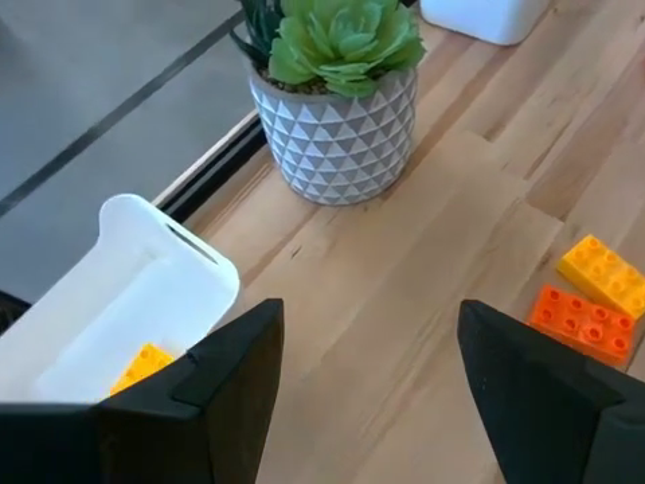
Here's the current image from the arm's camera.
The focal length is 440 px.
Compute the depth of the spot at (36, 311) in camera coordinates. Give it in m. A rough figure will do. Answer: Somewhere near 0.32 meters.
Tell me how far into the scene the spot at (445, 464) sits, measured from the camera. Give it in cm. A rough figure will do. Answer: The depth is 28 centimeters.
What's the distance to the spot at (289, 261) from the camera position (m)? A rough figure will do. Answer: Its depth is about 0.37 meters.
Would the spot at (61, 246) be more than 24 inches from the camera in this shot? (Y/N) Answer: Y
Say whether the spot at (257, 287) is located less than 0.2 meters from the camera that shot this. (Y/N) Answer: N
